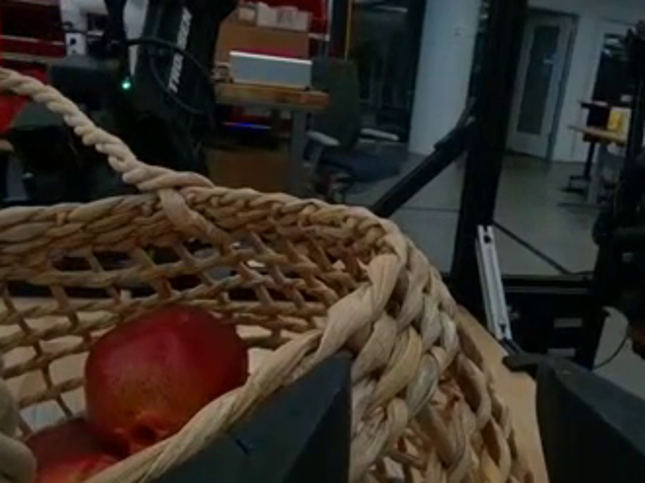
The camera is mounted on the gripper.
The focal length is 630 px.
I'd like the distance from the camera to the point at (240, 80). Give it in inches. about 95.7 in
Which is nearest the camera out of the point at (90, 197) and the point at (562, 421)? the point at (562, 421)
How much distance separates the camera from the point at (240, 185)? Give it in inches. about 106.3 in
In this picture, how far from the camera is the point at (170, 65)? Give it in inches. about 26.7 in
